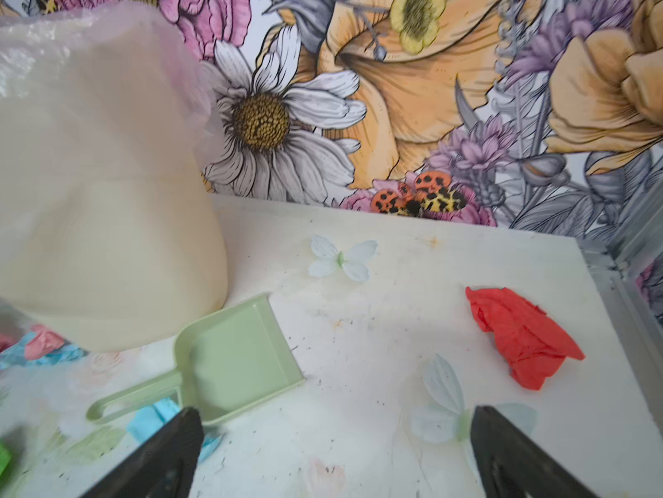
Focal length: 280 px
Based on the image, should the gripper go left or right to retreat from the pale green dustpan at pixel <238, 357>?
Right

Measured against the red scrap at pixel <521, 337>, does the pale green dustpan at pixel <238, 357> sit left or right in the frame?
Left

